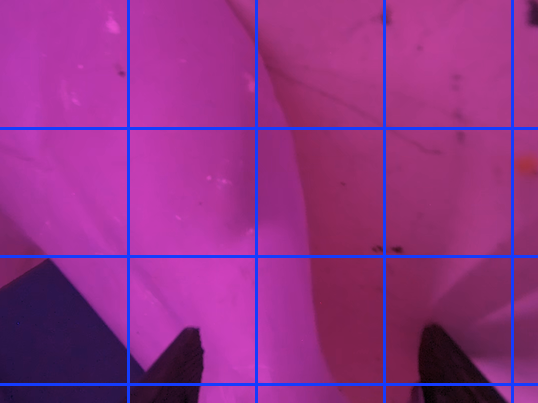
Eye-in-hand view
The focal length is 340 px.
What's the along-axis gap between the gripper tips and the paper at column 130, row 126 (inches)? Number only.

1.9

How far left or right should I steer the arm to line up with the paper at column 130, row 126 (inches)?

left 2.4

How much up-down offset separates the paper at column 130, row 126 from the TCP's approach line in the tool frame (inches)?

up 1.7

